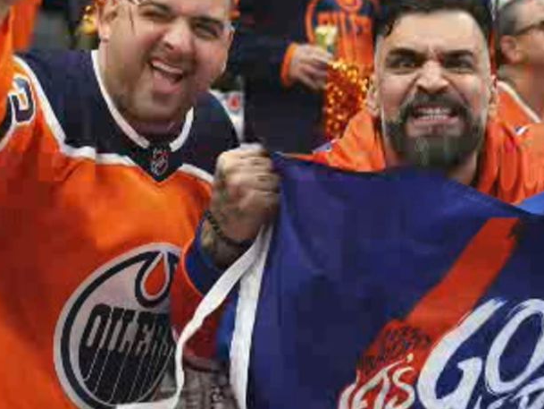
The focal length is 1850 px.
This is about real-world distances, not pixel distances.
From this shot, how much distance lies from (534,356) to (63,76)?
3.07 feet

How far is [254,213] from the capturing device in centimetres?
297

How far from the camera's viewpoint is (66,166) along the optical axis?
312 cm

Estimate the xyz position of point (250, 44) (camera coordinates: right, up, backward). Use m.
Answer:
(-0.06, 0.46, -5.37)

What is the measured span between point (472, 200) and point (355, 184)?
190 millimetres

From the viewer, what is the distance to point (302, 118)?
5434mm

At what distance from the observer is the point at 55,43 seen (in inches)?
275

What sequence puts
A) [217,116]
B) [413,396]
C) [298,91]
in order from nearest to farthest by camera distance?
[413,396] → [217,116] → [298,91]

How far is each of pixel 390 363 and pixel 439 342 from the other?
85 mm

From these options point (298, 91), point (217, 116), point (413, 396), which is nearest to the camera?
point (413, 396)

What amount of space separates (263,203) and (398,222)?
0.22 m

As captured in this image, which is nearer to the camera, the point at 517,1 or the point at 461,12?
the point at 461,12

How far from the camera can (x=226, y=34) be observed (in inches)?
129

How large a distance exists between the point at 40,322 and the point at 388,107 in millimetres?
704

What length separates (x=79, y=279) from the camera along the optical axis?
3.18 metres

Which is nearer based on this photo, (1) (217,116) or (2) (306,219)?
(2) (306,219)

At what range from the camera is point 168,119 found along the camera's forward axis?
10.6 ft

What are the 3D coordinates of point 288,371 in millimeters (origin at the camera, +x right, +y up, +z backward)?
(27, -269, -2978)

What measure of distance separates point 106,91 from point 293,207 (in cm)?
45

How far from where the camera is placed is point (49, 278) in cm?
317

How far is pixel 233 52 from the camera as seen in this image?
5.35m

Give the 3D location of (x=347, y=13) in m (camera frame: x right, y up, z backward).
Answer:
(0.22, 0.57, -5.52)

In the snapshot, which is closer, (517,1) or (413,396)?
(413,396)
